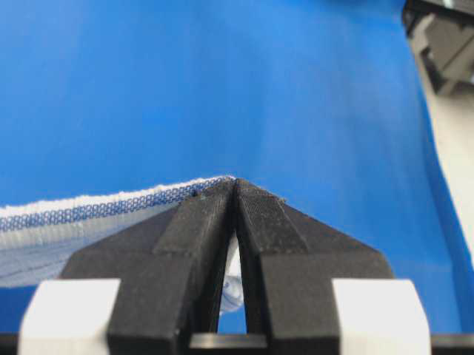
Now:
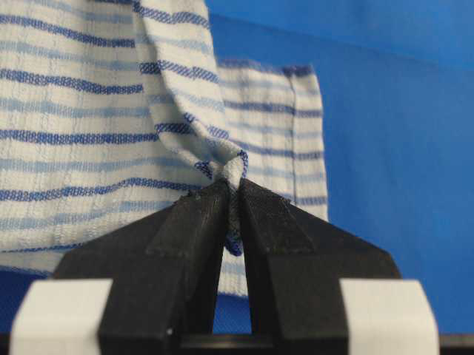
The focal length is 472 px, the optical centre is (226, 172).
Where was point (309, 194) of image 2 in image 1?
out of view
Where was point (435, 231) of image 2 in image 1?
out of view
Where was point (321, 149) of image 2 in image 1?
out of view
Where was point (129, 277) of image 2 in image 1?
on the gripper
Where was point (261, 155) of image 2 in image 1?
out of view
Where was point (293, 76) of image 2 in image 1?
hidden
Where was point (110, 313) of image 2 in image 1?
on the gripper
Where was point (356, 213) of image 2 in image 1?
out of view
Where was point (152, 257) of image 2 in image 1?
on the gripper
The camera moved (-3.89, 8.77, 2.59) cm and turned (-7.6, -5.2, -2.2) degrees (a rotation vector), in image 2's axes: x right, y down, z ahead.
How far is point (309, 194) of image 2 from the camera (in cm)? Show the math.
Match in image 1: out of view, so can't triangulate
Estimated depth ≈ 24.9 cm
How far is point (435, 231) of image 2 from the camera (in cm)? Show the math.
Match in image 1: out of view, so can't triangulate
Estimated depth ≈ 26.8 cm
